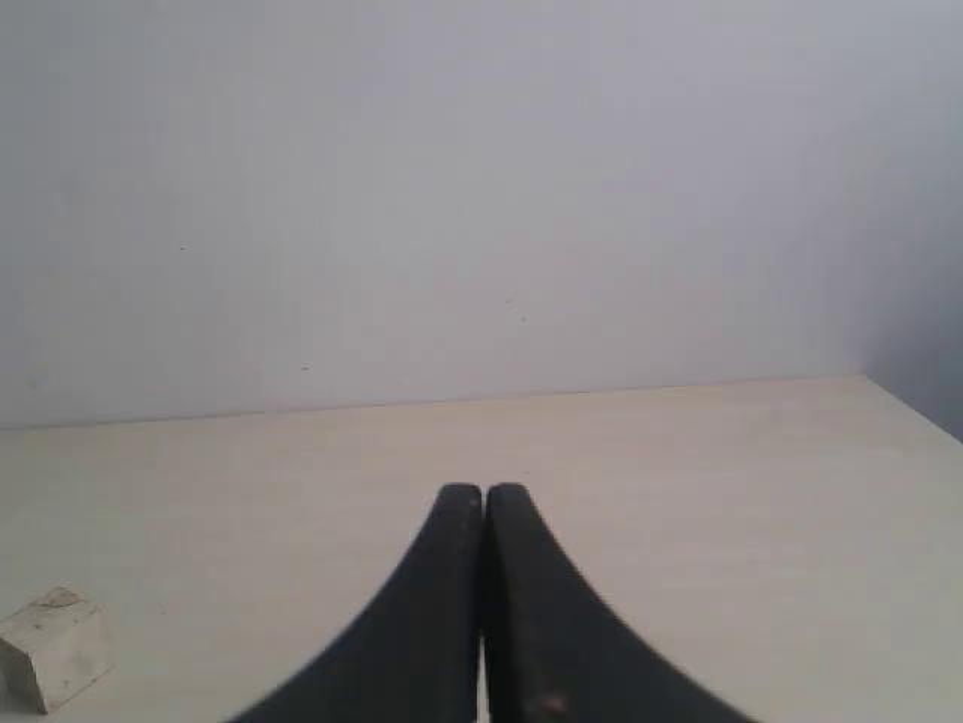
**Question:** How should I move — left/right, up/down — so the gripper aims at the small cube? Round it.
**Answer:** 21 cm to the left, then 21 cm down

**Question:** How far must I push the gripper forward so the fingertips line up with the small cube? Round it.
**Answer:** ~20 cm

